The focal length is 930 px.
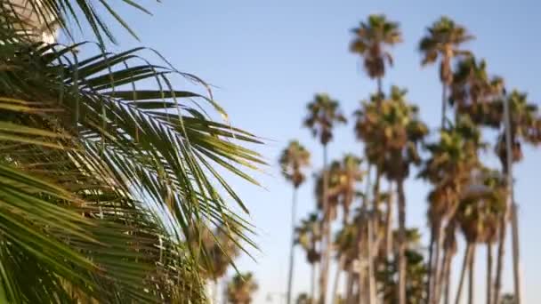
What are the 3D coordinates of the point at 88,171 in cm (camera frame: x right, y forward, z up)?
(-76, 390, -8)

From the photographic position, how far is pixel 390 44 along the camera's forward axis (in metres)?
53.5

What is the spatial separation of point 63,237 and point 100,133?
103cm

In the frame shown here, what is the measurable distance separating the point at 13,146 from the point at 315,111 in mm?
57907

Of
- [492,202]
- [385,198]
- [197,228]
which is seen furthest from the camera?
[385,198]

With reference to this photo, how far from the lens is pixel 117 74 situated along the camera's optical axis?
4000 millimetres

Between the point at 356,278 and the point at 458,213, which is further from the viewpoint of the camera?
the point at 356,278

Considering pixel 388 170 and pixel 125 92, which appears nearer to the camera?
pixel 125 92

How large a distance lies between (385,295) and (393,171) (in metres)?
8.25

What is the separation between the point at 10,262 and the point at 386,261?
55.3 meters

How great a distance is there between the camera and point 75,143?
11.6ft

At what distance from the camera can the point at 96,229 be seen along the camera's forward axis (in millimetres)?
3309

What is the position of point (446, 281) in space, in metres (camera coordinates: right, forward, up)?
(9.34, 49.41, -6.88)

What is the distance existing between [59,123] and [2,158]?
0.63 m

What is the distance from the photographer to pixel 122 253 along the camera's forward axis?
3.33 m

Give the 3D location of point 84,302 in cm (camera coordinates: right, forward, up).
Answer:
(-71, 354, -58)

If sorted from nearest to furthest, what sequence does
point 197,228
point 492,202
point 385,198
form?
1. point 197,228
2. point 492,202
3. point 385,198

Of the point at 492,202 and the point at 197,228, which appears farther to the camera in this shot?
the point at 492,202

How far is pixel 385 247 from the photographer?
61.8 metres

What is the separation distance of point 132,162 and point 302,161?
64136 millimetres

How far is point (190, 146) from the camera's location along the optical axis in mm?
4004

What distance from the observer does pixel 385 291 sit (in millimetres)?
53688

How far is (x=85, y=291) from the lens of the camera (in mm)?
3363
